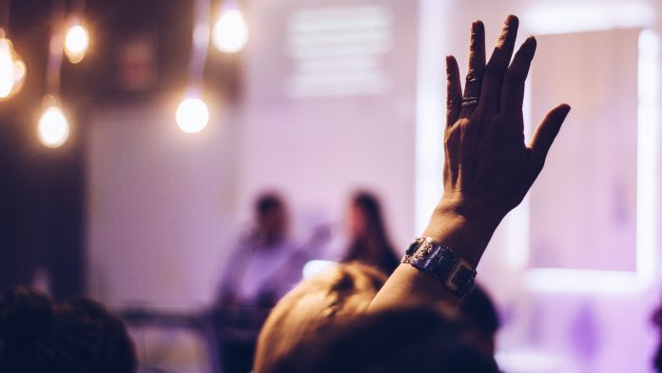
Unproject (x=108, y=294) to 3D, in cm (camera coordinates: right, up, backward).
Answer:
(-226, -110, -696)

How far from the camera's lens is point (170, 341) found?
262 inches

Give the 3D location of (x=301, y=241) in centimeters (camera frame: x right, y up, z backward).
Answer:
(-26, -48, -596)

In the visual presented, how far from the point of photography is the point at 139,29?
6.76m

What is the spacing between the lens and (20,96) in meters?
6.77

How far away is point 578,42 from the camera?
5.00m

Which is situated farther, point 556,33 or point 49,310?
point 556,33

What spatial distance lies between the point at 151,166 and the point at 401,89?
106 inches

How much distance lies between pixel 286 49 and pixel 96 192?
2.56 meters

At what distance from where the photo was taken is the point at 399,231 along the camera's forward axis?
5.66 m

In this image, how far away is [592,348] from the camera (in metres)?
4.89

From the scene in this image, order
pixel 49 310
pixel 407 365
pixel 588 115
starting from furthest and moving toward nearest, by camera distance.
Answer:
pixel 588 115 > pixel 49 310 > pixel 407 365

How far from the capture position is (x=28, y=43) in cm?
684

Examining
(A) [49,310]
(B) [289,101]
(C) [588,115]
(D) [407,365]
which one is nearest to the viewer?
(D) [407,365]

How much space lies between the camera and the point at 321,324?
0.85 metres

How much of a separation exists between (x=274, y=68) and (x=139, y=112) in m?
1.55

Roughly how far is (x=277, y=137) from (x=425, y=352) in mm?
5731

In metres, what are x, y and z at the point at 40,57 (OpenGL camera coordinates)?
(-2.93, 1.30, -6.89)

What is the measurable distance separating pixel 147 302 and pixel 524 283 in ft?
11.9

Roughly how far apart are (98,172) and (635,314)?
5.19 meters

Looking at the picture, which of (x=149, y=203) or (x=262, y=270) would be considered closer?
(x=262, y=270)

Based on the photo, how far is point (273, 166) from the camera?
6.20m
